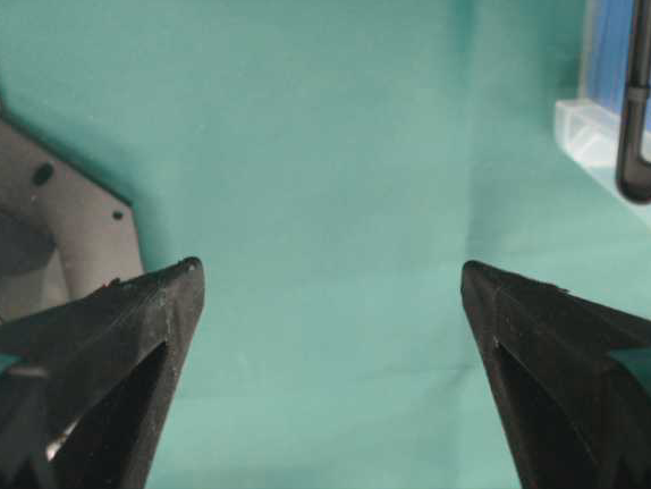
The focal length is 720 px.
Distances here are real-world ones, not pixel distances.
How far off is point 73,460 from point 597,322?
0.09 metres

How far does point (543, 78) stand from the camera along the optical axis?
390mm

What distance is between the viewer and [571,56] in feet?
1.27

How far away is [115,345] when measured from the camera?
0.380 ft

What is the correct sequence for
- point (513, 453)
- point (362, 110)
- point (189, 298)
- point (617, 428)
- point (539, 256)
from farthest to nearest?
1. point (539, 256)
2. point (362, 110)
3. point (189, 298)
4. point (513, 453)
5. point (617, 428)

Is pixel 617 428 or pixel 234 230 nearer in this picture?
pixel 617 428

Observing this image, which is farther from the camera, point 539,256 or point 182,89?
point 539,256

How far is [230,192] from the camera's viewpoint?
1.296ft

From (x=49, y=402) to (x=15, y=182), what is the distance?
0.30m

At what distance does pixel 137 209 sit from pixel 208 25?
106mm

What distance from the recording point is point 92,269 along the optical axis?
38.5 cm

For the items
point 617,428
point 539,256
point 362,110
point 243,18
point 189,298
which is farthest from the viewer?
point 539,256

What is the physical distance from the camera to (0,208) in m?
0.36

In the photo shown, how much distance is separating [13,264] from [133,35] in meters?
0.13

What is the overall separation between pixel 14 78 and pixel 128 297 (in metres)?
0.27

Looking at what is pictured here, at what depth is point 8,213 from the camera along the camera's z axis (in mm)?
366

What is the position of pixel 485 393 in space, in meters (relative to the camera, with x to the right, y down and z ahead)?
(0.106, 0.098, 0.477)

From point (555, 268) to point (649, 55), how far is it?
0.585ft

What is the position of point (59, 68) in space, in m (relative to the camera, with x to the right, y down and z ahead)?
(-0.131, -0.087, 0.356)

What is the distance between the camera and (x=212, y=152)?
0.38m

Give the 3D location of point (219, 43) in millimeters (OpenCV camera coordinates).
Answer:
(-53, -100, 361)

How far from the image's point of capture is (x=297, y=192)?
1.312 feet
